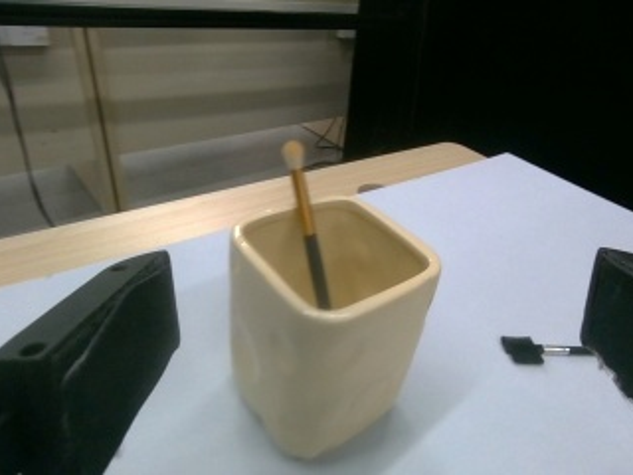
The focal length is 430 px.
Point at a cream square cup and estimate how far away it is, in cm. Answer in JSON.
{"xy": [319, 361], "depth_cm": 17.5}
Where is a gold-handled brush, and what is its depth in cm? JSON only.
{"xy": [293, 149], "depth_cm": 21.8}
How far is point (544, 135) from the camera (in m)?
1.131
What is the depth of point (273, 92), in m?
1.631
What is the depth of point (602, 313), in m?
0.084
